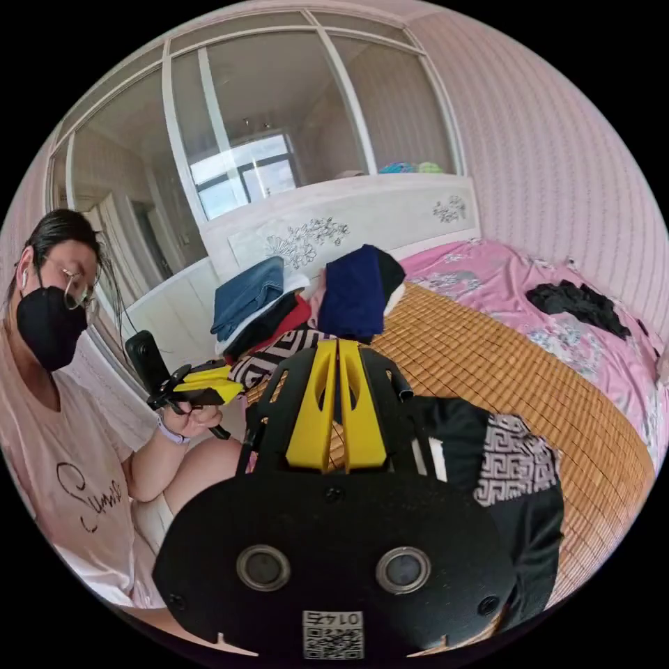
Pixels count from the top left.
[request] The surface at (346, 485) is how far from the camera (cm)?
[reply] The camera is 4.7cm from the surface at (346, 485).
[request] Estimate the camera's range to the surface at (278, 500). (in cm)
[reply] That's 4.2cm.
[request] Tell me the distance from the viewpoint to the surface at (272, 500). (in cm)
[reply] 4.2cm from the camera.
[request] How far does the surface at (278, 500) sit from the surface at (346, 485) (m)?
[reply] Approximately 0.020m.
